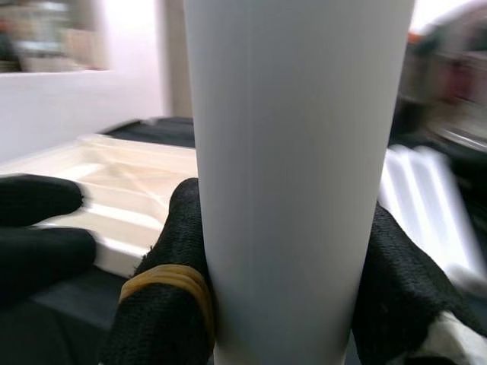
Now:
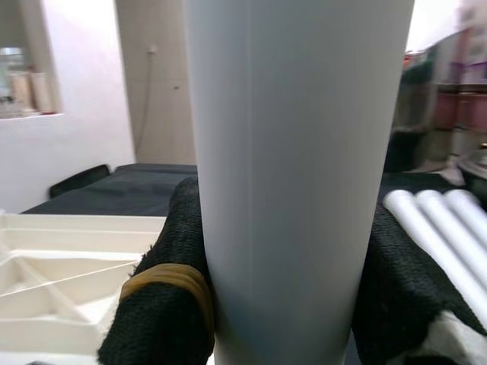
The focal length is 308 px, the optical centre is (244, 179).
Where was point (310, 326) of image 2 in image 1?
on the gripper
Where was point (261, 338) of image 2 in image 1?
on the gripper
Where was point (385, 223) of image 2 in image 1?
on the gripper
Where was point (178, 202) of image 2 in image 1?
on the gripper
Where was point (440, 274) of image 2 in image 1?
on the gripper
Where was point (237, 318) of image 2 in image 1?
on the gripper
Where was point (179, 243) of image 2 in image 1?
on the gripper
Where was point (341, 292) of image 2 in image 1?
on the gripper
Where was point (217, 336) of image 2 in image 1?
on the gripper
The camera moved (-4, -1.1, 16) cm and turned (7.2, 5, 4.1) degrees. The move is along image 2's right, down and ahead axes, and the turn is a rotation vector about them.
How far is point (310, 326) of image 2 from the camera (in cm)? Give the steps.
Match in image 1: it moves with the camera, so can't triangulate
Estimated depth ~ 6.0 cm
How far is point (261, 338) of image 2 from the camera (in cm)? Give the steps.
Match in image 1: it moves with the camera, so can't triangulate
Estimated depth ~ 6.1 cm
